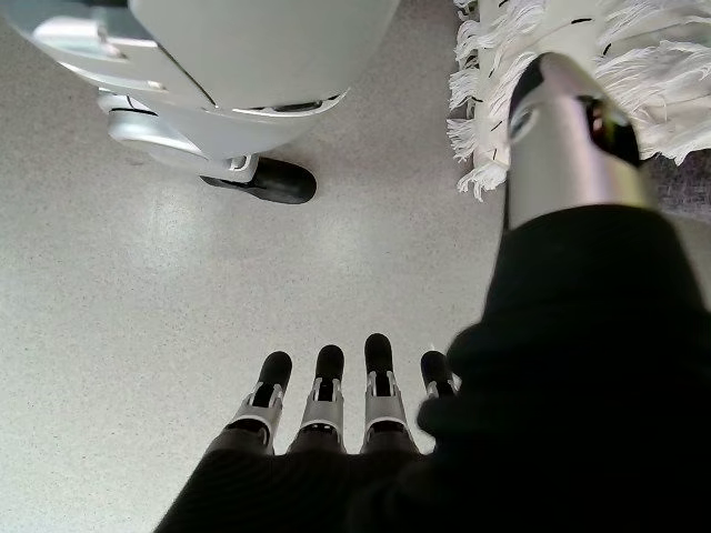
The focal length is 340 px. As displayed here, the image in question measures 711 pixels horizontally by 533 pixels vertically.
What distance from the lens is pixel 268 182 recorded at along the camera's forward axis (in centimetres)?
56.0

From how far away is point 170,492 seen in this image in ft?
2.113

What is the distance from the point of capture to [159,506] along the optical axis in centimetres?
64.4

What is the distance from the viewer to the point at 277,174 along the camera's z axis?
563 millimetres

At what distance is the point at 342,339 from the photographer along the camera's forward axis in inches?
26.00

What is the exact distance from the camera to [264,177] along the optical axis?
0.558 metres

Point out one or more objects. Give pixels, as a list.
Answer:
- cushion [622, 68]
